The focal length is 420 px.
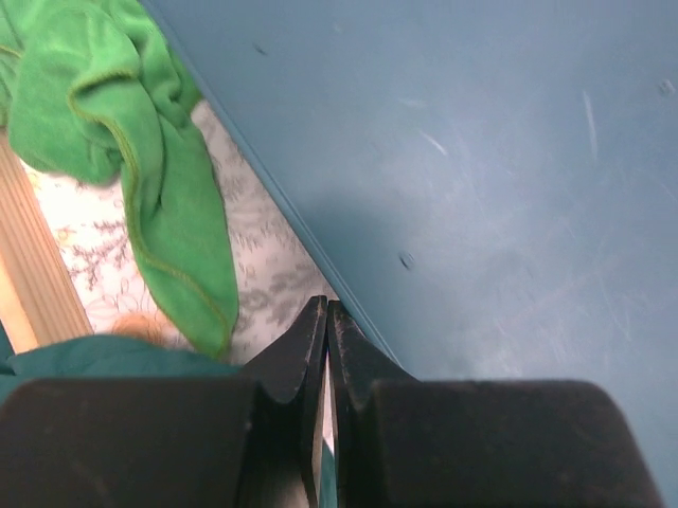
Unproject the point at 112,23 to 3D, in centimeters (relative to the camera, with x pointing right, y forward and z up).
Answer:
(-13.9, 26.2, 15.0)

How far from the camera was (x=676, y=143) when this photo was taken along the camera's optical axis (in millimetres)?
124

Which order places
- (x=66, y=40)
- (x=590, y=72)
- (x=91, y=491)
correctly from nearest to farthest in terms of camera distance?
1. (x=91, y=491)
2. (x=590, y=72)
3. (x=66, y=40)

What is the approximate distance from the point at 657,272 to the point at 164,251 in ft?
0.835

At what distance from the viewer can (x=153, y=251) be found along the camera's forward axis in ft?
0.870

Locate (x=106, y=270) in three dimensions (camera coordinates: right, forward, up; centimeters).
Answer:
(-16.2, 29.7, -0.9)

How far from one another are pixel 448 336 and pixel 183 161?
20.3cm

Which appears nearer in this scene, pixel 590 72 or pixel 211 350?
pixel 590 72

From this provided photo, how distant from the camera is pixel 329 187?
0.130 m

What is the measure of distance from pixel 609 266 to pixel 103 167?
0.290 metres

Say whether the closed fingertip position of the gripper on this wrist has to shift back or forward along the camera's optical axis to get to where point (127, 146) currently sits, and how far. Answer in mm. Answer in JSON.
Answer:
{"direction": "forward", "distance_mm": 82}

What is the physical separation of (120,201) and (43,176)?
61 millimetres

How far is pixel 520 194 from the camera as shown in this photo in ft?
0.419

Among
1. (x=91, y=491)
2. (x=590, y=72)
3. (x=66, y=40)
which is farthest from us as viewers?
(x=66, y=40)

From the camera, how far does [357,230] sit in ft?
0.427

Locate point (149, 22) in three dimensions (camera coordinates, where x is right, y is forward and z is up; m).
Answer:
(-0.116, 0.263, 0.150)

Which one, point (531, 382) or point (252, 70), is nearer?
point (531, 382)

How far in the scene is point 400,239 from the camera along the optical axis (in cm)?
13.0

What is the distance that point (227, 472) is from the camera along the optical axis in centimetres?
3.0

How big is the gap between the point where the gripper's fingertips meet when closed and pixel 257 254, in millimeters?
151

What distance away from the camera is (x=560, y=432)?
31mm

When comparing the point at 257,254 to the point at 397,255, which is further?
the point at 257,254

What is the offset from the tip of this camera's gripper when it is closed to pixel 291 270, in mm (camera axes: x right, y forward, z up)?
(-26, 141, 9)

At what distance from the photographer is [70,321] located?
28.2cm

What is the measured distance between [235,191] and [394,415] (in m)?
0.275

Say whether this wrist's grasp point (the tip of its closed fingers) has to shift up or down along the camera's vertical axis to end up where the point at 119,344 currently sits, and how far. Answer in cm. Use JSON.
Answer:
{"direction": "down", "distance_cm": 3.9}

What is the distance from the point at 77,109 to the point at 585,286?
265 mm
